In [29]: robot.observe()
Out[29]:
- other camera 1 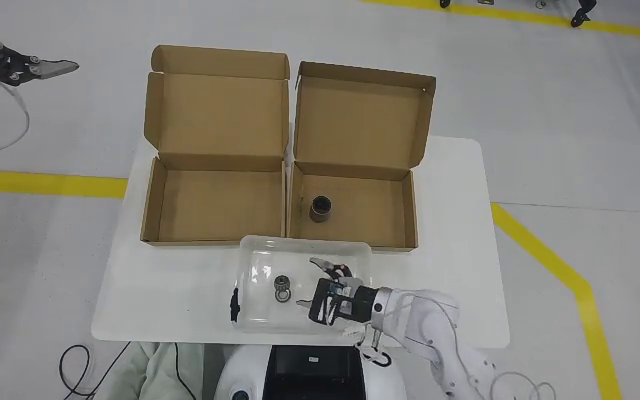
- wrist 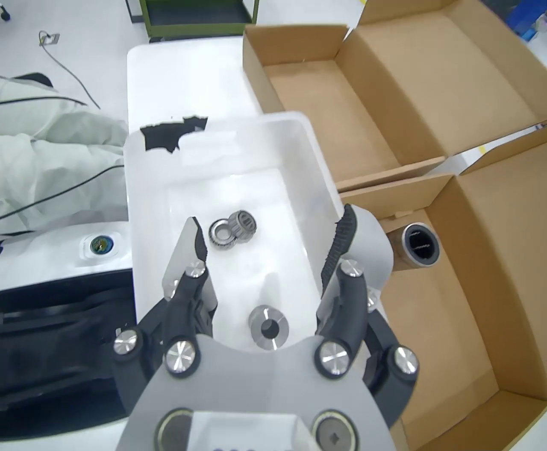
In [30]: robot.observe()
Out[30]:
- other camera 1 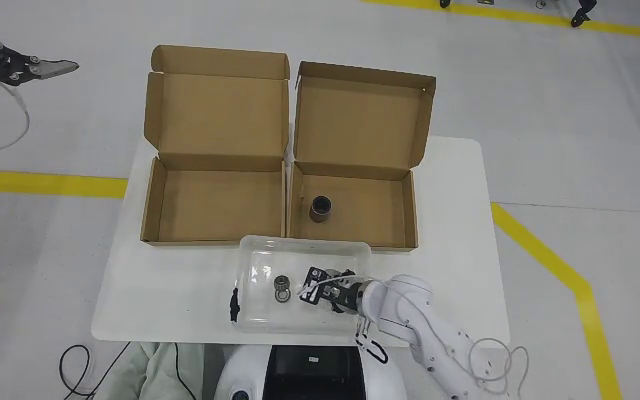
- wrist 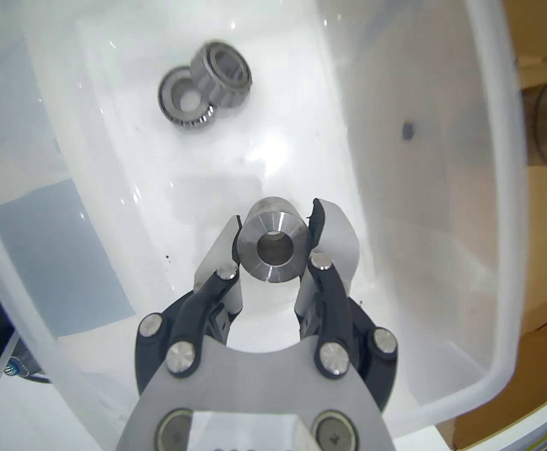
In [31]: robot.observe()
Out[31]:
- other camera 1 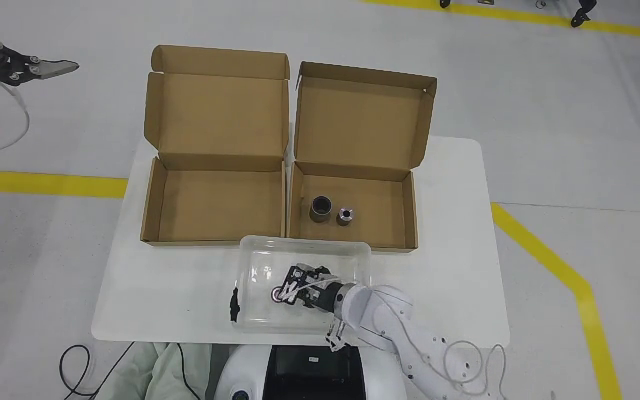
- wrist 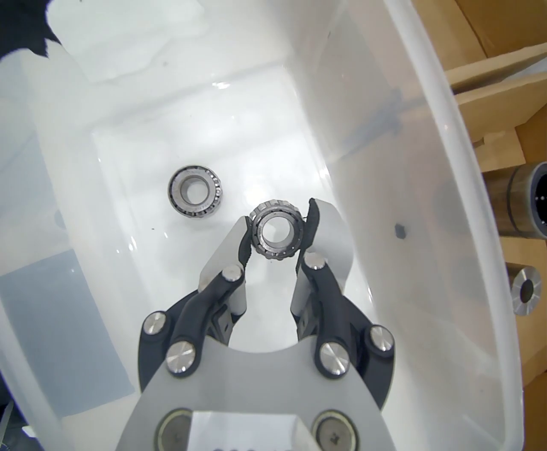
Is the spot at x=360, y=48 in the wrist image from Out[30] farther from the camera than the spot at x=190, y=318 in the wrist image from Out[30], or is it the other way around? spot at x=360, y=48 in the wrist image from Out[30]
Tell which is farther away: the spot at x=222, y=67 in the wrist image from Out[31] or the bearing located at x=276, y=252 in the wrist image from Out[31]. spot at x=222, y=67 in the wrist image from Out[31]
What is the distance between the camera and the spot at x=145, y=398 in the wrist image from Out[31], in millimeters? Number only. 50
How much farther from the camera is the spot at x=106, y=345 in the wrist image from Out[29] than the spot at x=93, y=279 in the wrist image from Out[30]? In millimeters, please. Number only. 292
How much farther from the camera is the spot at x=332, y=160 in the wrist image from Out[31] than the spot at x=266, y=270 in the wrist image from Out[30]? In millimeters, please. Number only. 53
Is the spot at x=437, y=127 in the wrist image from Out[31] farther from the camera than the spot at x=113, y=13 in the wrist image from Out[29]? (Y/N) N
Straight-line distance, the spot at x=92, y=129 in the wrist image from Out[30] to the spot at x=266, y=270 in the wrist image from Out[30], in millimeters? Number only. 161
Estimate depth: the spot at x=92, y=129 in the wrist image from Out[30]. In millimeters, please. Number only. 143
